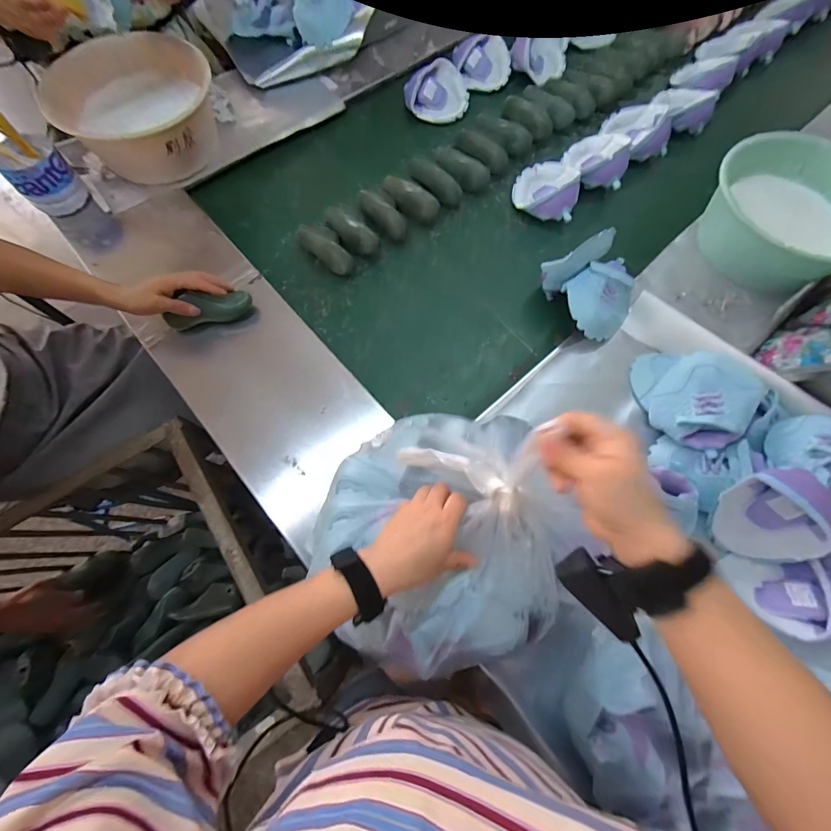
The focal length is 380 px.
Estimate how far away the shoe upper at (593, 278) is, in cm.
66.6
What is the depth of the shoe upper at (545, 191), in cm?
80.7
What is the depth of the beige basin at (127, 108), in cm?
77.0
